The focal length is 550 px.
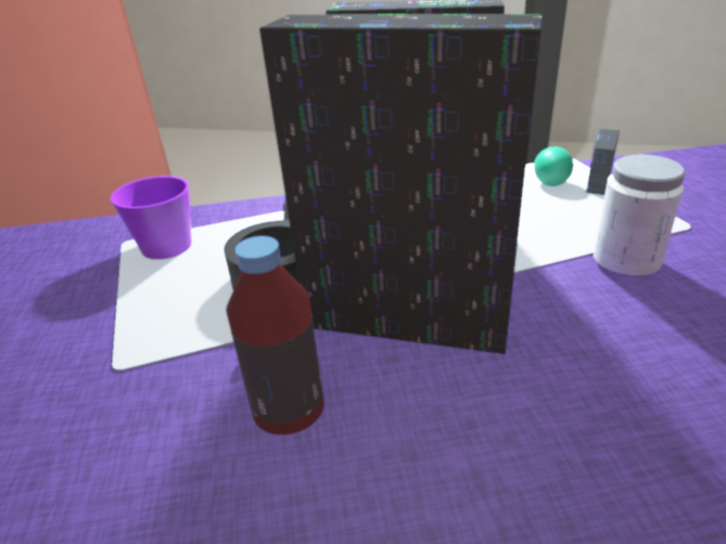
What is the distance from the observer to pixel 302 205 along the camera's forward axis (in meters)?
0.49

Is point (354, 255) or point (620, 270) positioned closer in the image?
point (354, 255)

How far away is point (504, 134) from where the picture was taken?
403mm

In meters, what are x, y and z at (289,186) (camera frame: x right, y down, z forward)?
(-0.063, -0.073, 0.480)

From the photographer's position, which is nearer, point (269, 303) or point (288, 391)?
point (269, 303)

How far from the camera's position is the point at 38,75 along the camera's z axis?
6.545 feet

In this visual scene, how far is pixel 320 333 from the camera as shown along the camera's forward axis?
1.850 ft

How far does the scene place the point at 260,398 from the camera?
436 mm

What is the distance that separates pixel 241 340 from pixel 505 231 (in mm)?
224

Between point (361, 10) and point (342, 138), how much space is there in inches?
9.38

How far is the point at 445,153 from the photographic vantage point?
423mm

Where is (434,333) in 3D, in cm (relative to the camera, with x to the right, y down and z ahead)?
(6.9, 5.9, 52.4)

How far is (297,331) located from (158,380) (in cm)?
19.0

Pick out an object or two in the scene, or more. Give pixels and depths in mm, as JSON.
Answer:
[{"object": "box", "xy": [602, 162], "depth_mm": 755}, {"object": "cup", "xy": [157, 221], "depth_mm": 665}, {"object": "ball", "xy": [553, 166], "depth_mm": 776}]

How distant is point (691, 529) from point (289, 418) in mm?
300

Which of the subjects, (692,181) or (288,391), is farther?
(692,181)

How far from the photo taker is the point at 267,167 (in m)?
2.82

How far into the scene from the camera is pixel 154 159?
2.21 m
